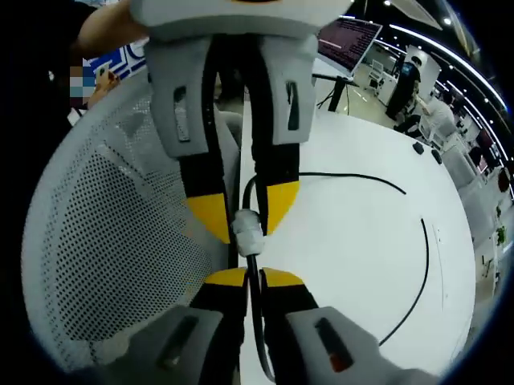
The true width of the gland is 16 millimeters.
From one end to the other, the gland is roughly 28 millimeters.
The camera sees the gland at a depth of 98 millimeters.
